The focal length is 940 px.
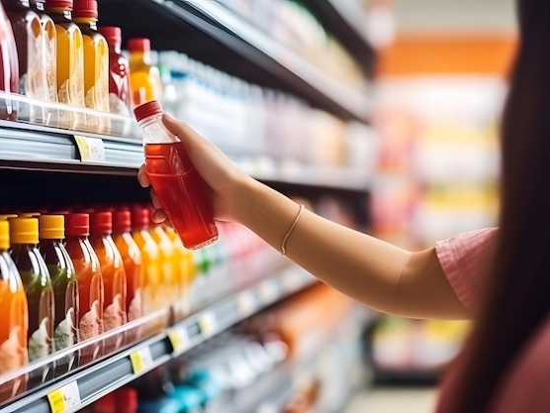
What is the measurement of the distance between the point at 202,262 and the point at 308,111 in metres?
1.82

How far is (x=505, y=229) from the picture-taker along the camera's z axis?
1015 mm

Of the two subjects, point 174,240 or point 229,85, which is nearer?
point 174,240

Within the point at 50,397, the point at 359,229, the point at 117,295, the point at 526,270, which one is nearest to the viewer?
the point at 526,270

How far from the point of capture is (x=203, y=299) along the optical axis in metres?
2.54

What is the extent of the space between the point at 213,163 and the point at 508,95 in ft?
2.81

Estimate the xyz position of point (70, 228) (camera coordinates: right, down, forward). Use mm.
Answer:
(-386, 41, 1765)

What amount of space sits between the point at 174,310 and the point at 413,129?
4.38 m

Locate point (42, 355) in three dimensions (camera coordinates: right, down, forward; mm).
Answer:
(-394, 251, 1579)

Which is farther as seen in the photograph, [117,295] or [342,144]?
[342,144]

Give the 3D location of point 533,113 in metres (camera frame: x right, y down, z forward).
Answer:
(0.28, -0.10, 1.00)

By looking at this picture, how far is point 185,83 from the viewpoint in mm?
2426

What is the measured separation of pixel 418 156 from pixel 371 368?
57.9 inches

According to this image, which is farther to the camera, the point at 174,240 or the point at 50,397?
the point at 174,240

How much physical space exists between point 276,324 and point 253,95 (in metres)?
1.11

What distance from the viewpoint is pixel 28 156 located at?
1.48m

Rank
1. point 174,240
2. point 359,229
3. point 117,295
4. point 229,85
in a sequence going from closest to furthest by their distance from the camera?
point 117,295 → point 174,240 → point 229,85 → point 359,229

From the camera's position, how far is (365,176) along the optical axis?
5.79 metres

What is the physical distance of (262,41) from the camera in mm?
2951

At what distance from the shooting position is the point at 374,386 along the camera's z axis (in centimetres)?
622

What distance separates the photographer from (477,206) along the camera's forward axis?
6.38 m

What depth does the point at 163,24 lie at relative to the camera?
2576 mm

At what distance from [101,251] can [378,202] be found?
4.52 meters
